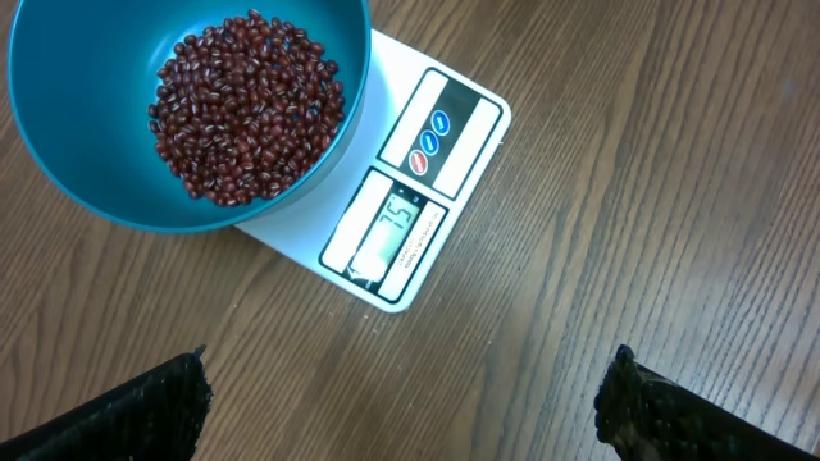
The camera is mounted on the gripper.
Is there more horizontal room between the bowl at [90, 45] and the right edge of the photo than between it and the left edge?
yes
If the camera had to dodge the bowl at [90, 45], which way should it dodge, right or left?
right
